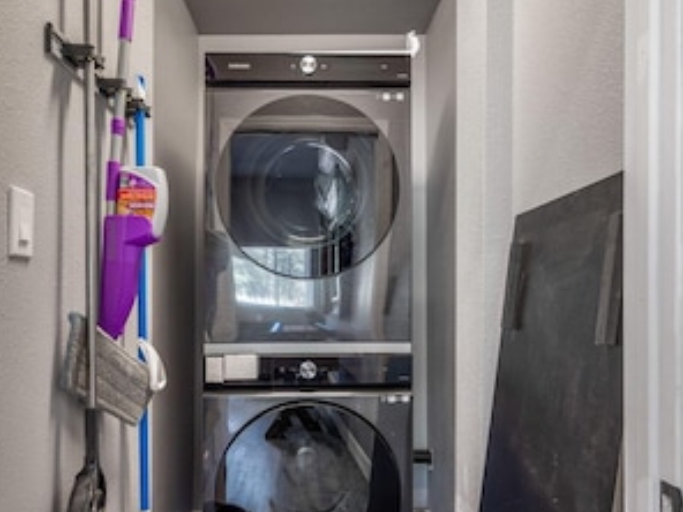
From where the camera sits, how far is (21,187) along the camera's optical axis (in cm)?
98

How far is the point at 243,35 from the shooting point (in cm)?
291

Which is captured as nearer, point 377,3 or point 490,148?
point 490,148

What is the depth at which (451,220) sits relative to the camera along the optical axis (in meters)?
2.41

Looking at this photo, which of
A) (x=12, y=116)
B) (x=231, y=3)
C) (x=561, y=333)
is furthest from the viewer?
(x=231, y=3)

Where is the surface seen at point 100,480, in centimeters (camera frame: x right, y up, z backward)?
(-51, -48, -115)

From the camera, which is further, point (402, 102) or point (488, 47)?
point (402, 102)

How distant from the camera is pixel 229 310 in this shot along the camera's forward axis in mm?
2033

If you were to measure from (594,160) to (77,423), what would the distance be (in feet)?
3.94

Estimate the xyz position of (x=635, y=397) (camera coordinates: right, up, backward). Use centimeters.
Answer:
(37, -18, -73)

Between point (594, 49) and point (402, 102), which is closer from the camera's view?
point (594, 49)

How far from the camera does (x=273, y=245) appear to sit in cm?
207

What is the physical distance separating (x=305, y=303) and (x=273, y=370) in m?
0.26

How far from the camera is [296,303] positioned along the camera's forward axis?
6.71 ft

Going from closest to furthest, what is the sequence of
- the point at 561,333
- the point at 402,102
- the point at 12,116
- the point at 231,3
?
the point at 12,116 → the point at 561,333 → the point at 402,102 → the point at 231,3

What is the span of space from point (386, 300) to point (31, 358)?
1285 mm

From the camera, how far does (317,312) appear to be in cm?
205

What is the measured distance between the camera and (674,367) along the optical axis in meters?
0.66

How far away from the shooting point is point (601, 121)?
1195 millimetres

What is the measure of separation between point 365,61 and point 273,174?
52cm

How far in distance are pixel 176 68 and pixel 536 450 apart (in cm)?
204

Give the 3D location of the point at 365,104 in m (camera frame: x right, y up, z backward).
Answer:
(0.08, 0.52, -2.14)

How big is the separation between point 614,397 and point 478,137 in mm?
979
